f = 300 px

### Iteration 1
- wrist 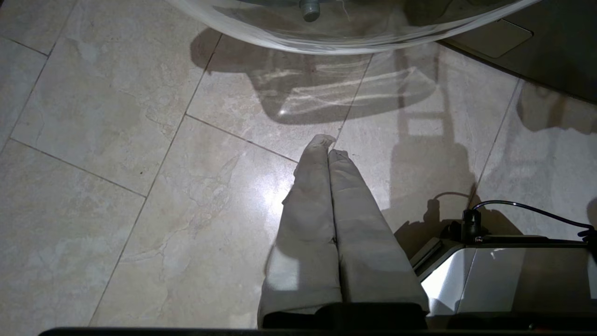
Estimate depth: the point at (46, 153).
Roughly 28.1 inches.

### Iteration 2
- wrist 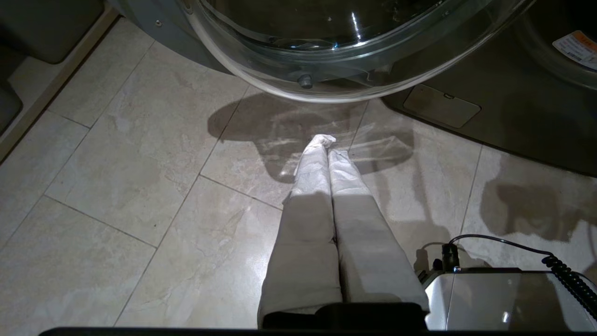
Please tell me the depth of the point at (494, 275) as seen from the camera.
Roughly 19.3 inches.
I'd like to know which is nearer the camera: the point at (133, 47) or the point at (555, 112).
The point at (555, 112).
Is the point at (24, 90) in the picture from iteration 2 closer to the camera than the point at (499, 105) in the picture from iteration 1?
No.

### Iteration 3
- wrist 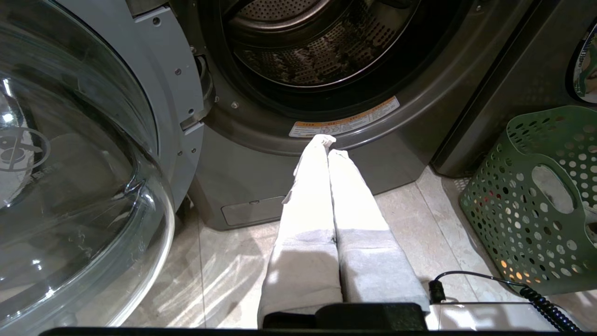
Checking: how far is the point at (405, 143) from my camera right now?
Roughly 29.1 inches.
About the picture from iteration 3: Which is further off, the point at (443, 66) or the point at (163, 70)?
The point at (443, 66).
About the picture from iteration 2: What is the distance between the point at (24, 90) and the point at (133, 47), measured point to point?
Roughly 12.6 inches.
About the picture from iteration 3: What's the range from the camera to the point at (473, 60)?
Roughly 23.2 inches.
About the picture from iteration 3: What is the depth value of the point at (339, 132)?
Roughly 25.6 inches.
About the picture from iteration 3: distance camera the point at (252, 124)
Roughly 22.4 inches.
